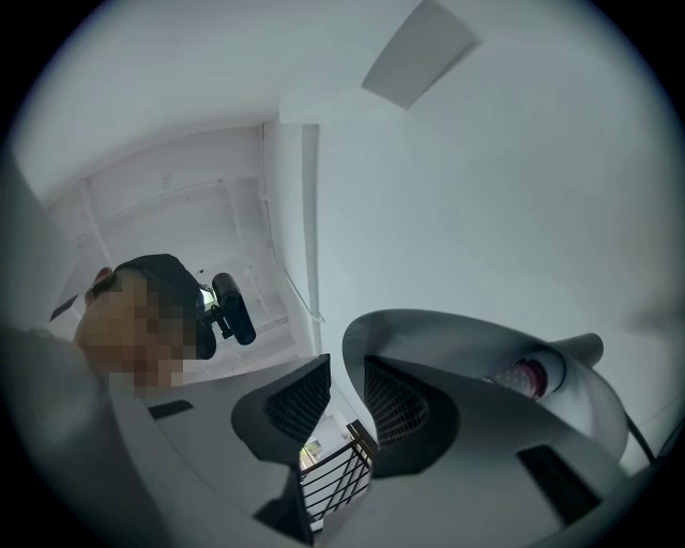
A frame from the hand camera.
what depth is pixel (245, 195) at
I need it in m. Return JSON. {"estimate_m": 1.248}
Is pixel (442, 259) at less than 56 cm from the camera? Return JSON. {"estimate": true}
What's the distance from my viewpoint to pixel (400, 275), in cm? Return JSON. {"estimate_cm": 43.2}
